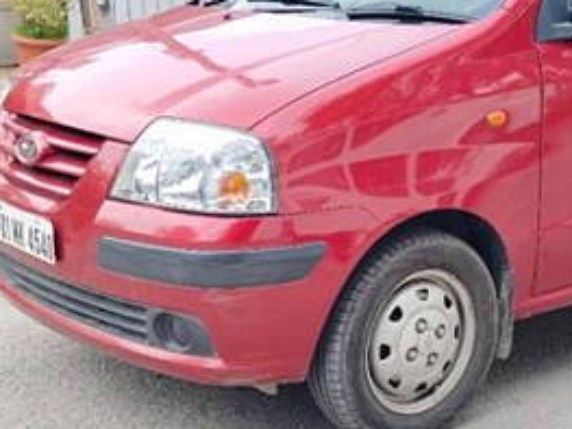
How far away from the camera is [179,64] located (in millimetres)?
3720

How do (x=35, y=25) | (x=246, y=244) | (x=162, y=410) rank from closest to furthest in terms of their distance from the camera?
(x=246, y=244), (x=162, y=410), (x=35, y=25)

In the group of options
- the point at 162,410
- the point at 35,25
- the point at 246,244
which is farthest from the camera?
the point at 35,25

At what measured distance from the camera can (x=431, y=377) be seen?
3.72 metres

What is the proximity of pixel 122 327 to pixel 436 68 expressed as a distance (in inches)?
46.4

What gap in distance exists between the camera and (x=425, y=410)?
3713 millimetres

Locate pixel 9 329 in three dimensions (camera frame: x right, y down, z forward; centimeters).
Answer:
(-105, 44, 485)

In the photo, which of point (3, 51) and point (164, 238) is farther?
point (3, 51)

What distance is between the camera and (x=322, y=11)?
13.2 feet

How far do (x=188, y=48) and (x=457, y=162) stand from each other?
0.94 meters

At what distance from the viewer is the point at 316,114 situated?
335 cm

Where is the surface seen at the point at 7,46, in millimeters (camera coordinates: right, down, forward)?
(-2358, -1440, 10594)

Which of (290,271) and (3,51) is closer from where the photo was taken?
(290,271)

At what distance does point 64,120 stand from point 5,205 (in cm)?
39

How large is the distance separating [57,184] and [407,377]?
3.91 ft

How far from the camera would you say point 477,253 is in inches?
148

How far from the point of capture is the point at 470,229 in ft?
12.4

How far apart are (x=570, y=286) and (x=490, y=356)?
0.44 metres

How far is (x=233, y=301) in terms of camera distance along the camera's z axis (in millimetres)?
3336

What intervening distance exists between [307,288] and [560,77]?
3.66 feet

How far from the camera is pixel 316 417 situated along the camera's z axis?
396 cm

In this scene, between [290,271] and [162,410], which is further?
[162,410]

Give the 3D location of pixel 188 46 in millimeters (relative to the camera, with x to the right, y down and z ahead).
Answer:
(-309, -534, 3877)
